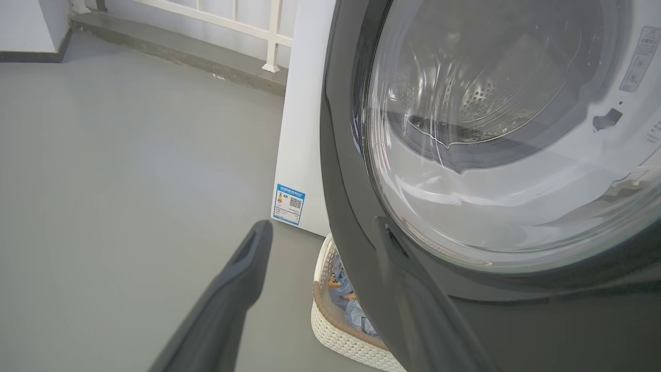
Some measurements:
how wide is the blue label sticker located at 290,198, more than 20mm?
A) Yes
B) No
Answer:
A
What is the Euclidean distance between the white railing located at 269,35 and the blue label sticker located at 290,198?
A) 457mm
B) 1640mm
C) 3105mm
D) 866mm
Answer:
D
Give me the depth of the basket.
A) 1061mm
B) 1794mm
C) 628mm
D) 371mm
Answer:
D
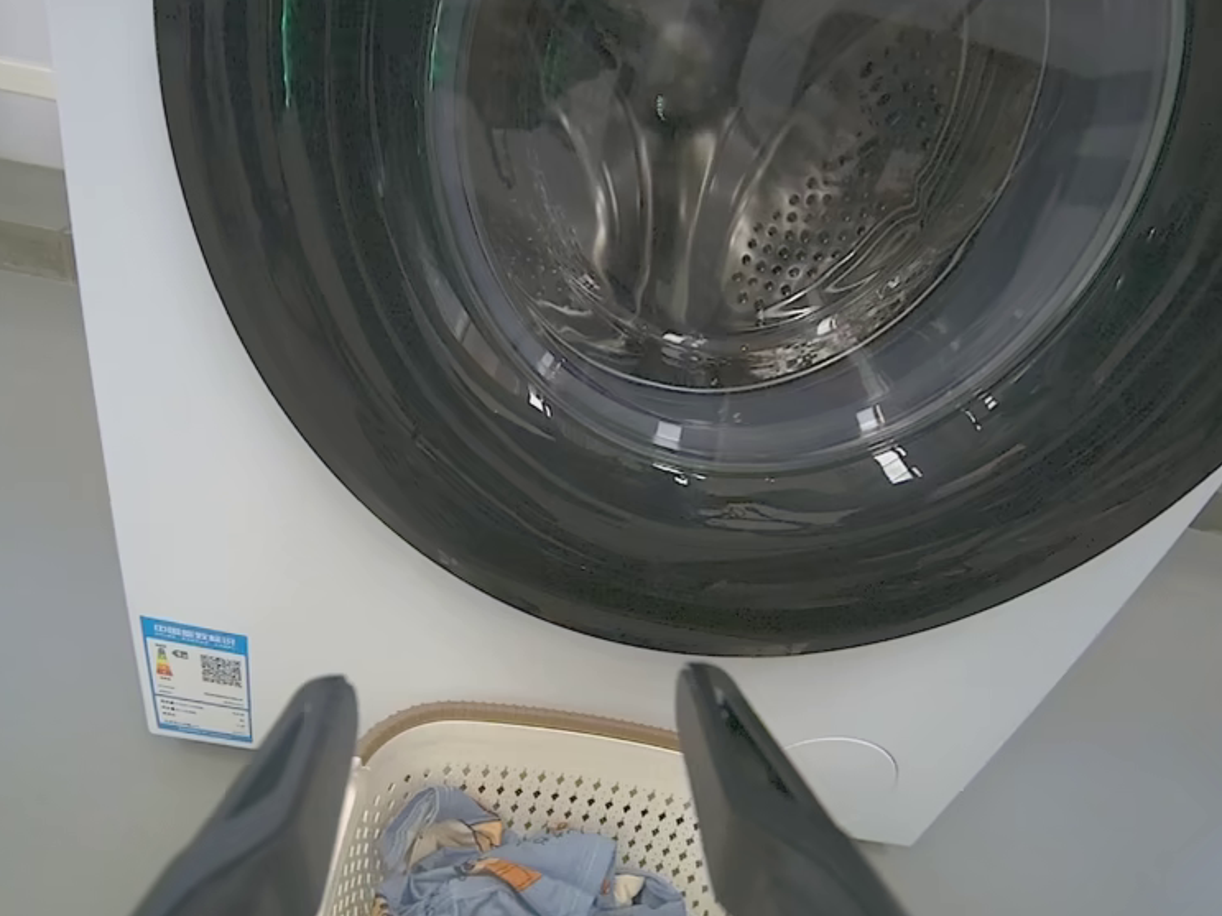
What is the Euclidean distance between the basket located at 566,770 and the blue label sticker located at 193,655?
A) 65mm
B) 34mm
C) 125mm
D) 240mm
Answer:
D
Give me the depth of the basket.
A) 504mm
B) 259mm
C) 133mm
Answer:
A
